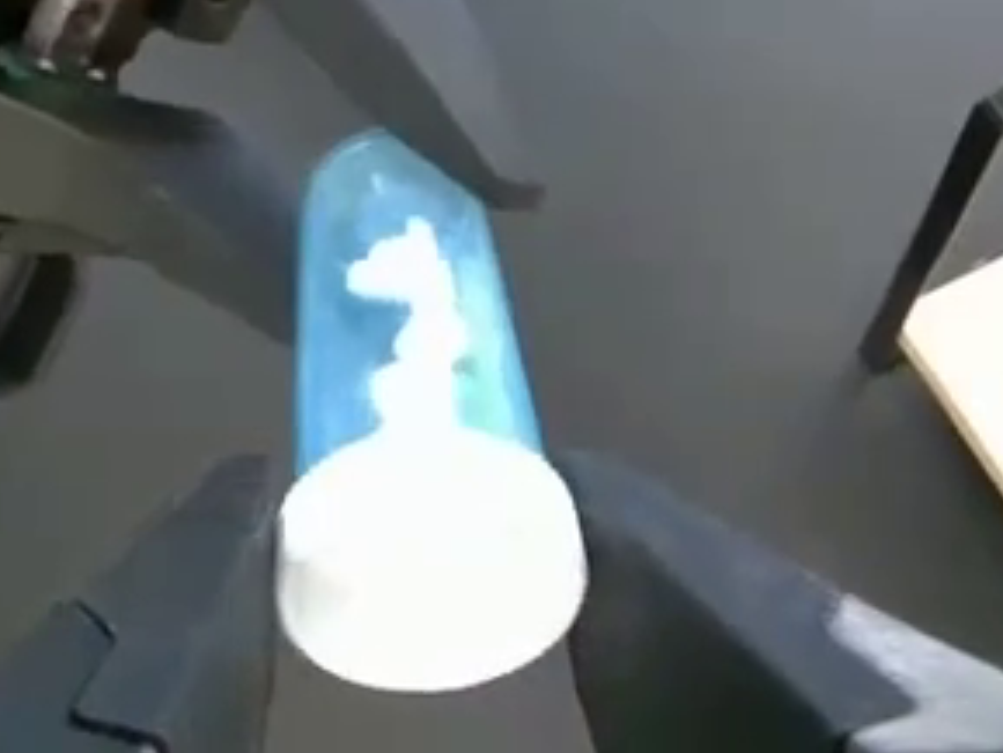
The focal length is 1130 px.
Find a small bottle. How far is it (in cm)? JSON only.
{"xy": [428, 518], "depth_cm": 8.6}
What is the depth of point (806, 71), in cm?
46.2
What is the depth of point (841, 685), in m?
0.063
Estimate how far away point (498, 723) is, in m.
0.408
